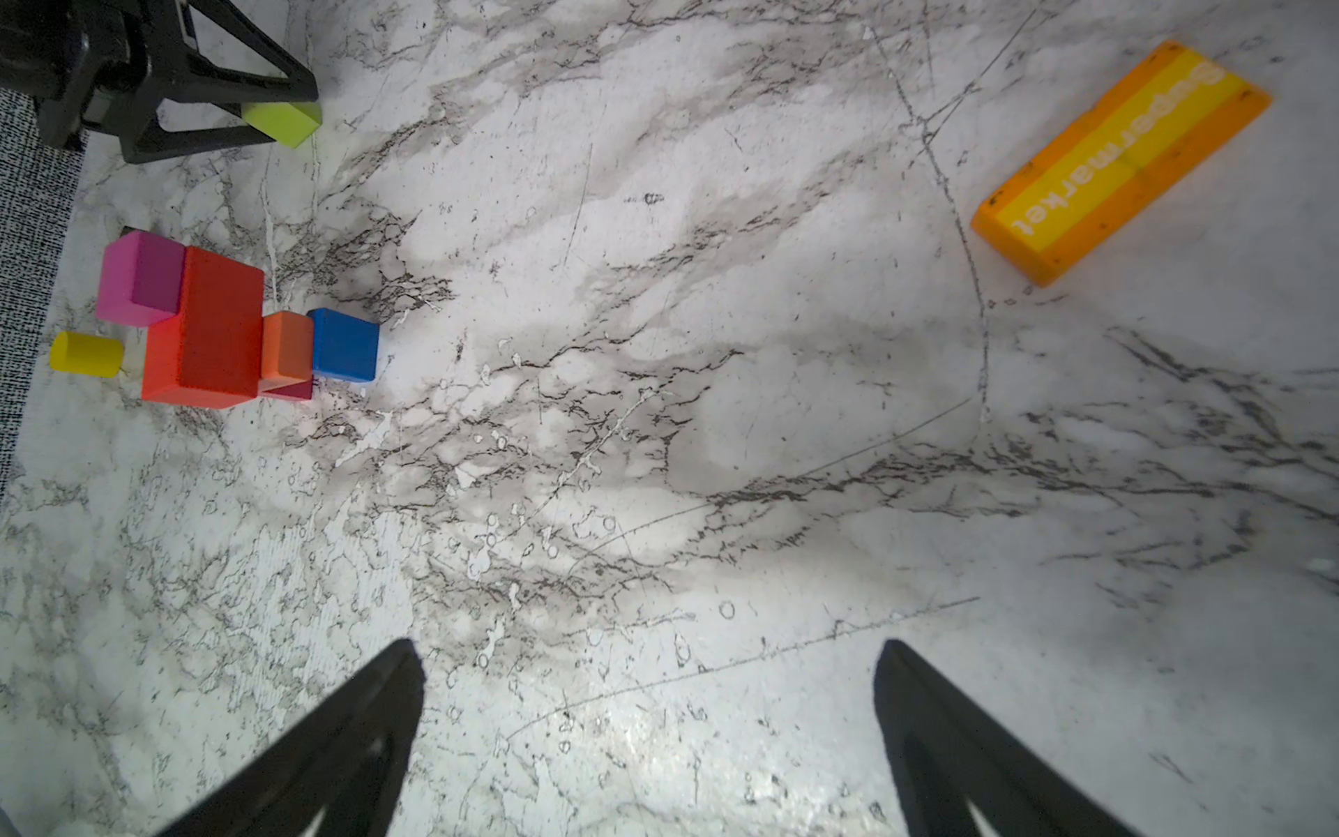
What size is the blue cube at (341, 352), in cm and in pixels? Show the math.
Actual size ~ 3.2 cm
Opposite edges: (339, 379), (345, 314)
Apparent size = sqrt((345 - 339)**2 + (379 - 314)**2) = 65 px
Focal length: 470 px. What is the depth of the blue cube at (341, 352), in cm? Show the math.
Distance from the camera = focal length * actual size / apparent size = 470 * 3.2 / 65 = 23.1 cm
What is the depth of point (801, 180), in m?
0.172
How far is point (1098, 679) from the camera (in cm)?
12.3
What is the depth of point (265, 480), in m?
0.280
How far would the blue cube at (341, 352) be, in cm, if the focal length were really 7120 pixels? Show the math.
Distance from the camera = focal length * actual size / apparent size = 7120 * 3.2 / 65 = 350.5 cm
